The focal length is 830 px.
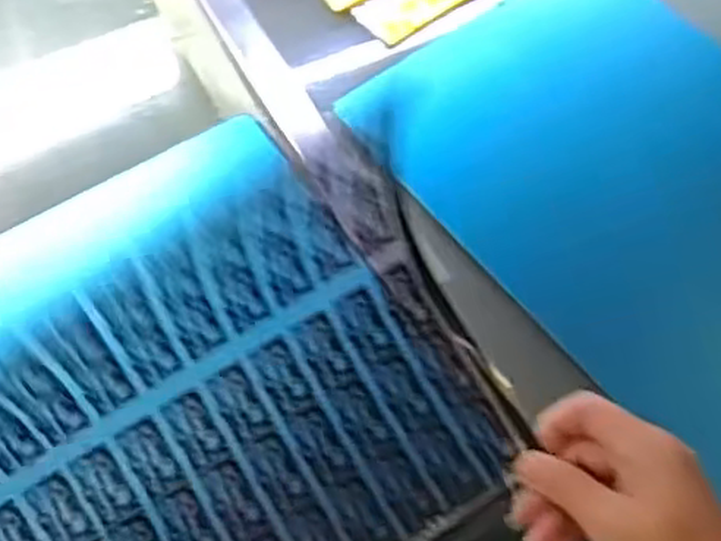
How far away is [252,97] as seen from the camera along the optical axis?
1.994 ft

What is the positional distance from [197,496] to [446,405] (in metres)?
0.145

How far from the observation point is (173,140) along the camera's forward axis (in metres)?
0.574

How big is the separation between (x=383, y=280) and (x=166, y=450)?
0.151 metres

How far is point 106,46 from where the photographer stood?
24.34 inches

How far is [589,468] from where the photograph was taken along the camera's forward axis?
472mm

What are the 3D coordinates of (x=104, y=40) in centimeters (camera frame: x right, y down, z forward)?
(-20.1, -18.1, 61.9)

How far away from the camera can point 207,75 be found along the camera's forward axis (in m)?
0.616

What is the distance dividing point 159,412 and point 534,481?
20.1 cm

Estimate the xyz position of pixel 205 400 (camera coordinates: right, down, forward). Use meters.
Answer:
(-0.085, 0.069, 0.452)

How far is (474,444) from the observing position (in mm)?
484

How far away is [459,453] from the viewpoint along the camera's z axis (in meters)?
0.482

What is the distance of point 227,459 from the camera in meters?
0.458

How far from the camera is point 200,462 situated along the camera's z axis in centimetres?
45.3

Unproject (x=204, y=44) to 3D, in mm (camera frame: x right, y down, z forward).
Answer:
(-122, -177, 626)
